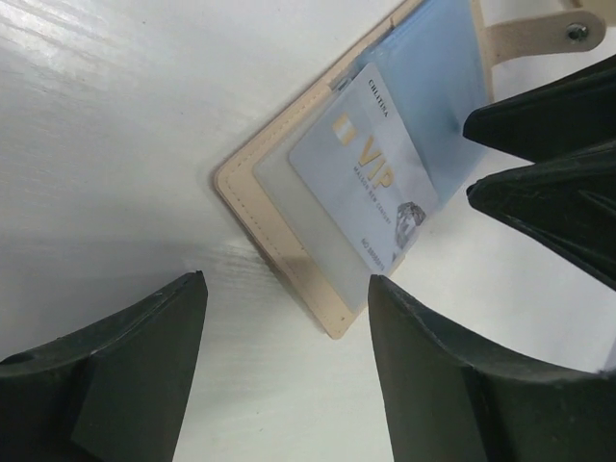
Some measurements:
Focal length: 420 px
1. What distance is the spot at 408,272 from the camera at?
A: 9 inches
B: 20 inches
A
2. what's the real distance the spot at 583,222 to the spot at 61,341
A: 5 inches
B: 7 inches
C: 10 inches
B
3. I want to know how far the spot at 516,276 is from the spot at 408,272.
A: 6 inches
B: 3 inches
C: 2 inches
A
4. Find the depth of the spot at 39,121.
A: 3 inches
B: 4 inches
B
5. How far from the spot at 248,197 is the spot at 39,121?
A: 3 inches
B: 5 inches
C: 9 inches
A
